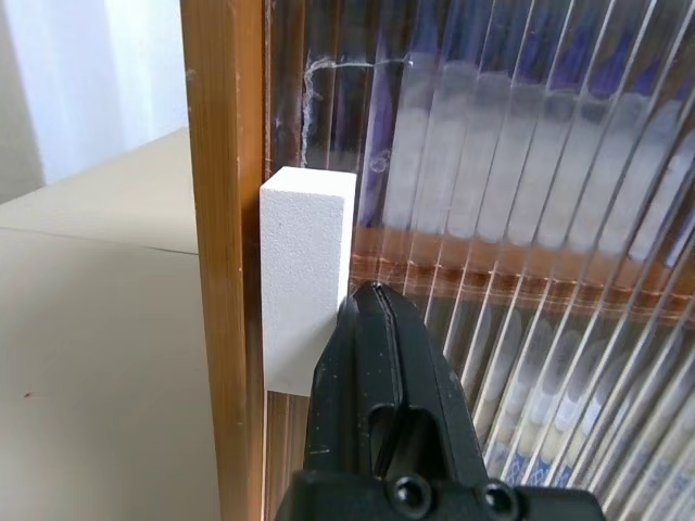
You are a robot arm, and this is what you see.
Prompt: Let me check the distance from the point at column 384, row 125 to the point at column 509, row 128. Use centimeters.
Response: roughly 2.8 centimetres

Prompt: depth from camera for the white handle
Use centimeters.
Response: roughly 9.2 centimetres

